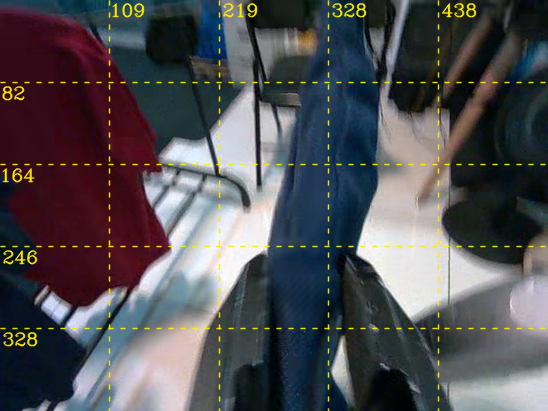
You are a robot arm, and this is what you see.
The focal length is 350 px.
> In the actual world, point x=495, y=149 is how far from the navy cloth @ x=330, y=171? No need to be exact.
about 1036 millimeters
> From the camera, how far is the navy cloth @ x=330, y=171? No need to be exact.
about 109 millimeters
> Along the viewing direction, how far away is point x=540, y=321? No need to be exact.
about 294 millimeters
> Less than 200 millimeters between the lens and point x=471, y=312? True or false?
false
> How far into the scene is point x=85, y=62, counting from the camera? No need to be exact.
about 513 millimeters
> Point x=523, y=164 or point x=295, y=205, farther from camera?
point x=523, y=164
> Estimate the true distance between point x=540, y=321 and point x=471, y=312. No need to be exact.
about 67 millimeters
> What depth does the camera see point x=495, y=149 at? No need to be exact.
about 947 millimeters
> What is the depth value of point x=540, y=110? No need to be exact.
about 825 millimeters
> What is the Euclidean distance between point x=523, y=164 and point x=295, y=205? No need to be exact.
about 1024 millimeters
